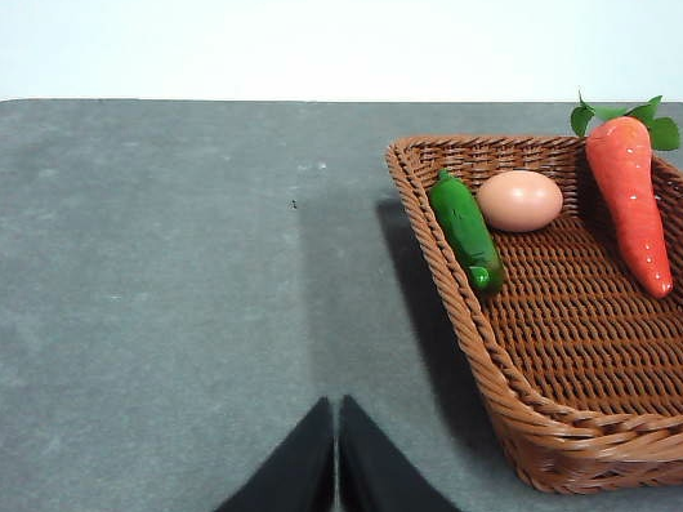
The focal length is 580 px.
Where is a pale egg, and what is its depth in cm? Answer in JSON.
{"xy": [519, 200], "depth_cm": 42.9}
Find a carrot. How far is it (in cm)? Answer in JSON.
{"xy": [629, 200], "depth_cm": 40.5}
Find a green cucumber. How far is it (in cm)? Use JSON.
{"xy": [468, 231], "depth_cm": 36.9}
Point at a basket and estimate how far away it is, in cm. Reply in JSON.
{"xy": [585, 348], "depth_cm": 33.5}
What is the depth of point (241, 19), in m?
0.69
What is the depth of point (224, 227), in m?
0.46
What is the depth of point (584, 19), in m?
0.73
